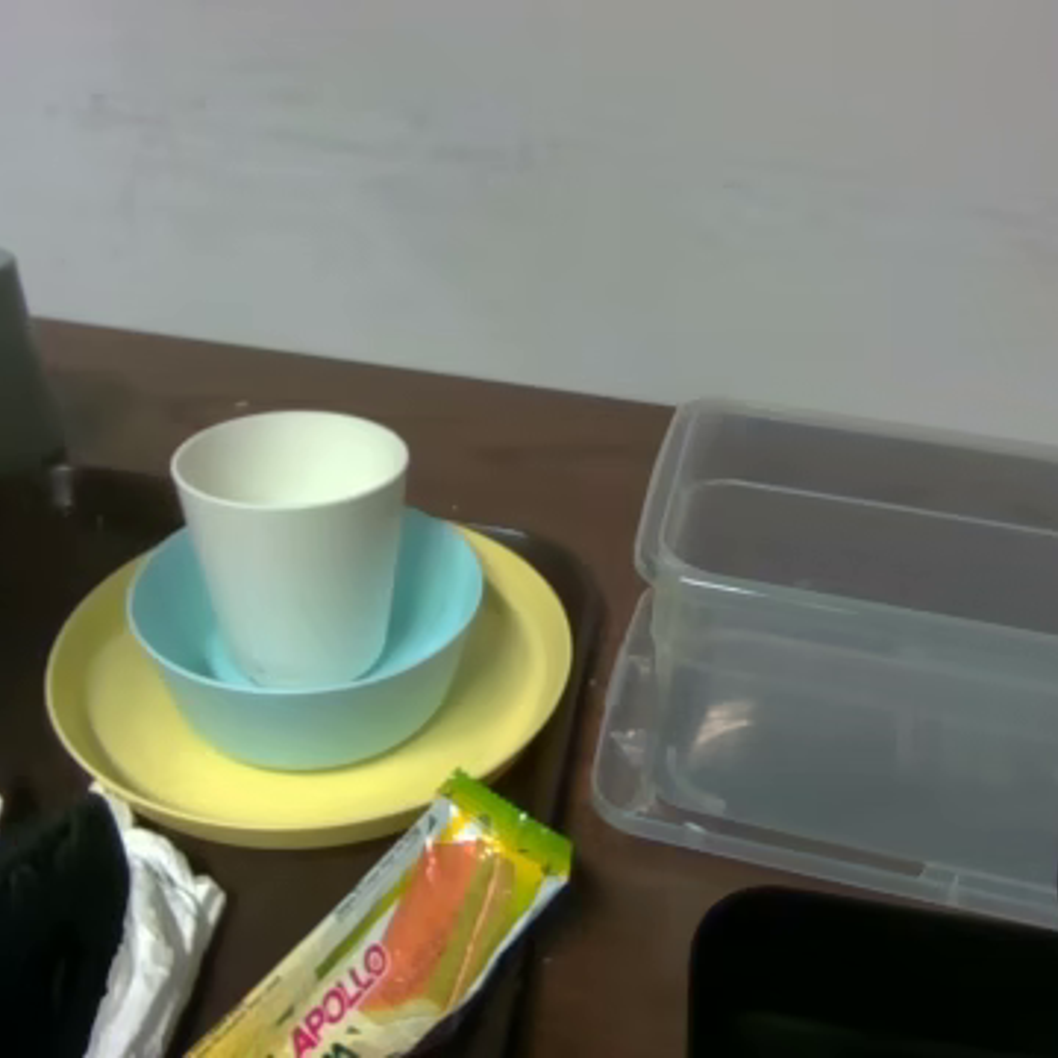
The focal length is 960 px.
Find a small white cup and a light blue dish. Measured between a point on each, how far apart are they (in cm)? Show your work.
Small white cup: at (292, 474), depth ≈ 34.5 cm
Light blue dish: at (304, 730), depth ≈ 30.1 cm
Gap across the image ≈ 8.5 cm
Depth gap = 34.5 - 30.1 = 4.4 cm
Total distance = sqrt(gap across the image^2 + depth gap^2) = sqrt(8.5^2 + 4.4^2) = 9.6 cm
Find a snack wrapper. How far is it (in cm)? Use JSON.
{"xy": [377, 980], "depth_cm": 24.3}
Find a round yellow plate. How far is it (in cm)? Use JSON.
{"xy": [233, 803], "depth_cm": 30.1}
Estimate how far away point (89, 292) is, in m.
0.641
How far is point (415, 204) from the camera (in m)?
0.576
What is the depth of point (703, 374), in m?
0.592
